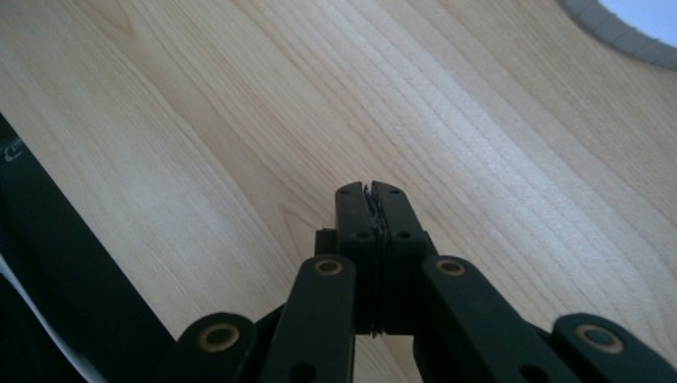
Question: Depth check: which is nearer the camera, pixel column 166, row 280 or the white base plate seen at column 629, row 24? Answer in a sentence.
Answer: Checking pixel column 166, row 280 against the white base plate seen at column 629, row 24, the one with less depth is the white base plate seen at column 629, row 24.

